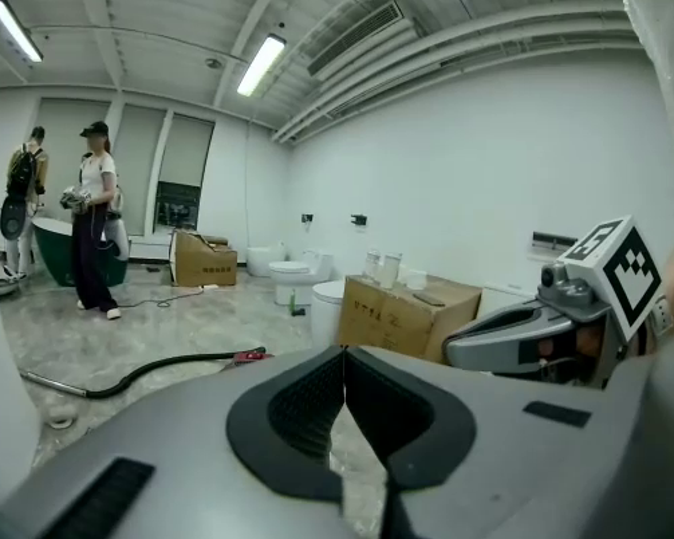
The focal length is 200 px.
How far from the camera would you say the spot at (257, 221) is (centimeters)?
Close to 363.0 cm.
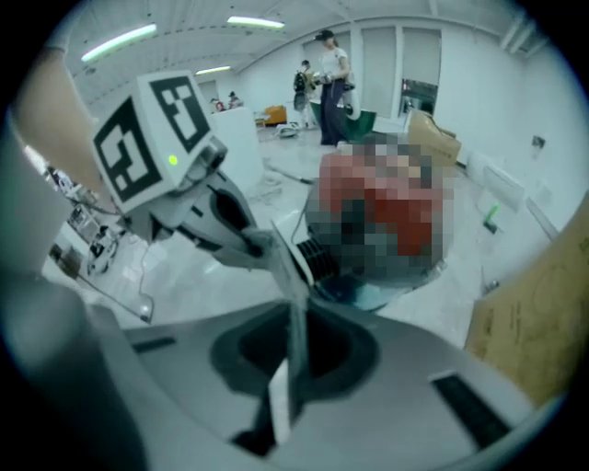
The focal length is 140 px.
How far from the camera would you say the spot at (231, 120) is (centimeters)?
Close to 69.2 cm.
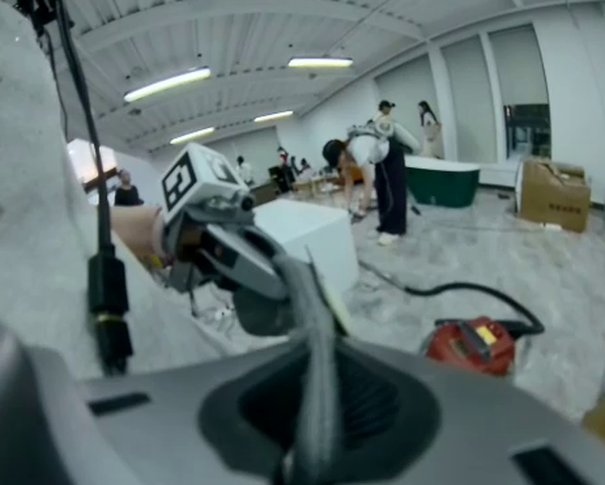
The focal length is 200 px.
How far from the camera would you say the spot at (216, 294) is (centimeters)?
Close to 186.1 cm.
